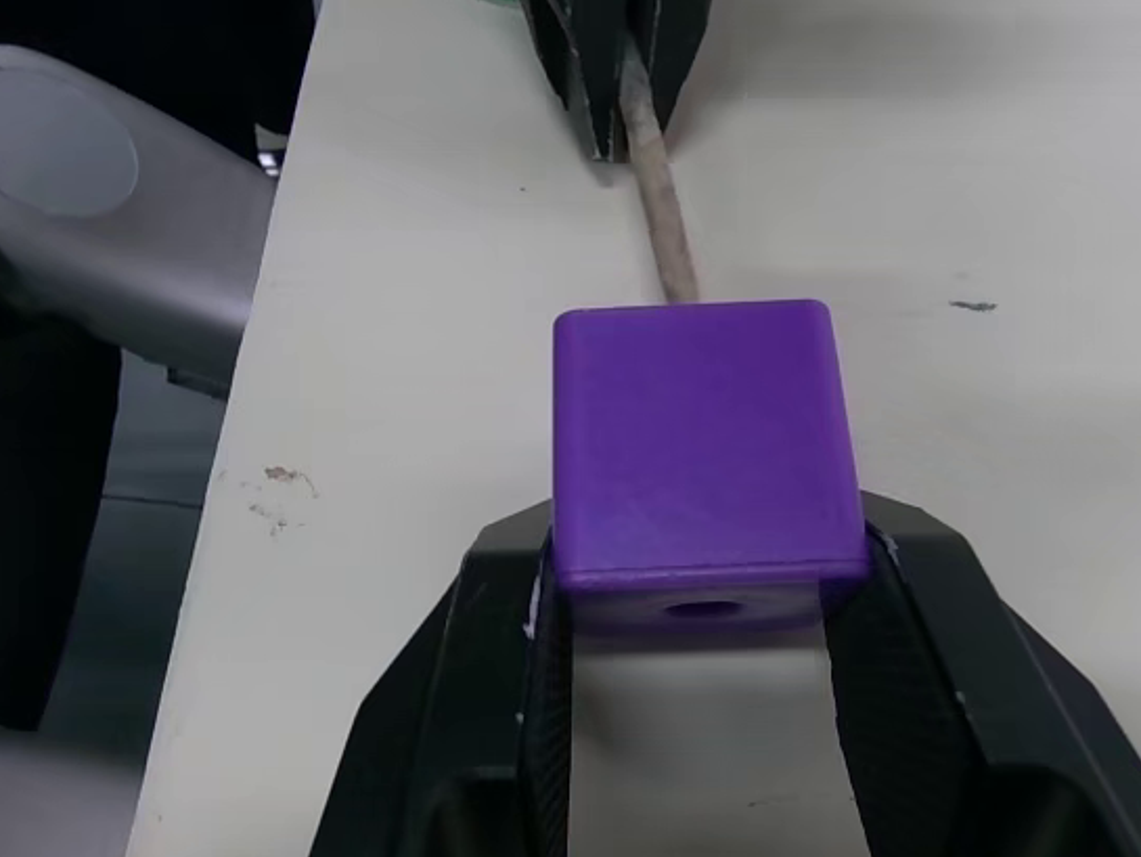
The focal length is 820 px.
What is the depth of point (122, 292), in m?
0.284
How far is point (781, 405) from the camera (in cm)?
7.8
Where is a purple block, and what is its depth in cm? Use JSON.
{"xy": [702, 445], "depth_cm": 7.7}
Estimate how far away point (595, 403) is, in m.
0.080
